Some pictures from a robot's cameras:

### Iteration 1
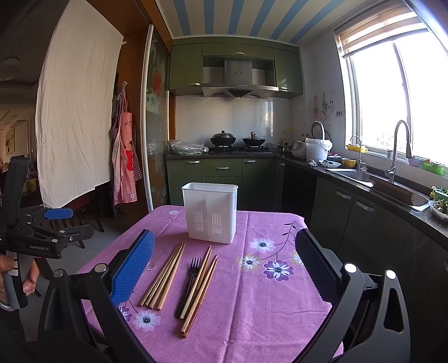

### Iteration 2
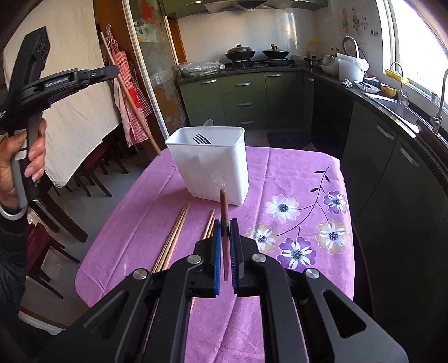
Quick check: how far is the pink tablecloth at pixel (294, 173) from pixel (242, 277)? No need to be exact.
0.4 m
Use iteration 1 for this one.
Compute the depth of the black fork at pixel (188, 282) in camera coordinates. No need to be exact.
0.3 m
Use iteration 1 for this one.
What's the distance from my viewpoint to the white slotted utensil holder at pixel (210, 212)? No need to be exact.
0.4 m
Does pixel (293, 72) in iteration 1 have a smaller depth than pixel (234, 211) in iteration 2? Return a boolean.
false
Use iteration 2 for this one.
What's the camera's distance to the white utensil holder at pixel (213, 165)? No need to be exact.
0.3 m
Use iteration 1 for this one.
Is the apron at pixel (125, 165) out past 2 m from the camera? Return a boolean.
false
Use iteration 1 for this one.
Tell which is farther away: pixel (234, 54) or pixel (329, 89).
pixel (234, 54)
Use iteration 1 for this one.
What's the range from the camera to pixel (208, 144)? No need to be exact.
2.4 m
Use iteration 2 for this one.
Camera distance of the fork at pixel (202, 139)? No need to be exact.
0.3 m
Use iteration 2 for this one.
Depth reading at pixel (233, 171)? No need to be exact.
0.3 m
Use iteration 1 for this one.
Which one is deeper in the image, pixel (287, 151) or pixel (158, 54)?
pixel (287, 151)
